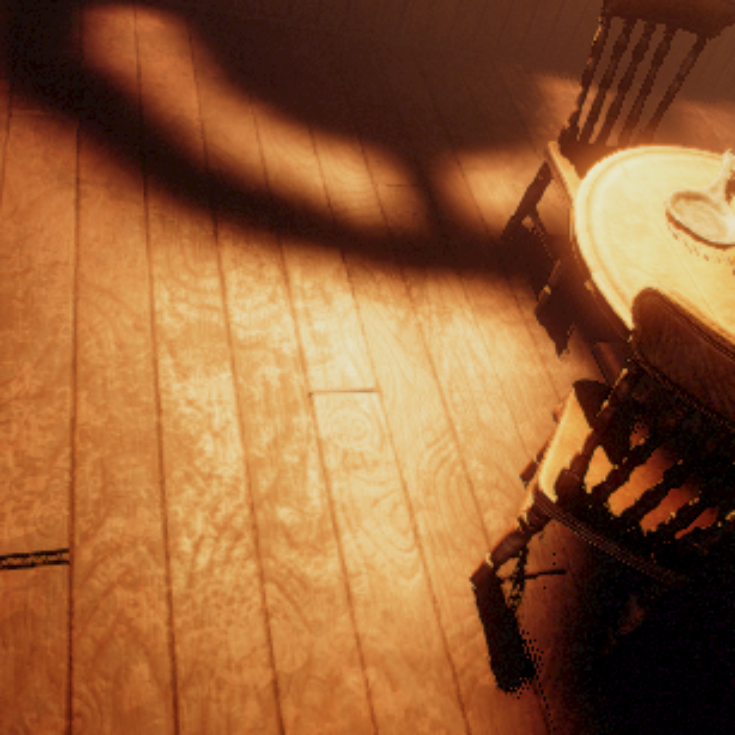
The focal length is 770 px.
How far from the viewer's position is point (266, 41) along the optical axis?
415 cm

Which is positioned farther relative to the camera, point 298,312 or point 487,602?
point 298,312

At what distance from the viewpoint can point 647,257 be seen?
7.37 feet

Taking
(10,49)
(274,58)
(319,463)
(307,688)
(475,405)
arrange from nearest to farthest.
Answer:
(307,688) < (319,463) < (475,405) < (10,49) < (274,58)

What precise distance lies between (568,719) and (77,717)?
1.29 metres

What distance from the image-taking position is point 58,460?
2.27 meters

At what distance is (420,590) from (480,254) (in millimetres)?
1666

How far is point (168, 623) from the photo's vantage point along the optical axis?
2050mm

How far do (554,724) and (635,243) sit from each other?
4.69ft

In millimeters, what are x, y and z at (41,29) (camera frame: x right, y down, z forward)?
(-1450, -1512, 3715)

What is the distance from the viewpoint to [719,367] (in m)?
1.42

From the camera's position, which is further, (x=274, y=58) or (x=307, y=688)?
(x=274, y=58)

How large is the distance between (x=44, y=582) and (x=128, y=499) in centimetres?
31

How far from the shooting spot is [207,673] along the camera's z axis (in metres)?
1.98

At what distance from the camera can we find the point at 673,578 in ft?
6.14

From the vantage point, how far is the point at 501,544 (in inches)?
84.4

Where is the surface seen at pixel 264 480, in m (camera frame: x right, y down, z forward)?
(-0.31, 0.36, 2.40)

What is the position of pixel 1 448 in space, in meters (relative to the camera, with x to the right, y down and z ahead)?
(-1.02, 0.24, 2.26)

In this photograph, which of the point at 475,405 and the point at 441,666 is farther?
the point at 475,405

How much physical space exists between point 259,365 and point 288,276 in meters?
0.48

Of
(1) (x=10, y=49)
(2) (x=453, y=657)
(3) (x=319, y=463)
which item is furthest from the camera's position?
(1) (x=10, y=49)

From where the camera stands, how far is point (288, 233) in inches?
126

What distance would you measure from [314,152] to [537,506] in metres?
2.21
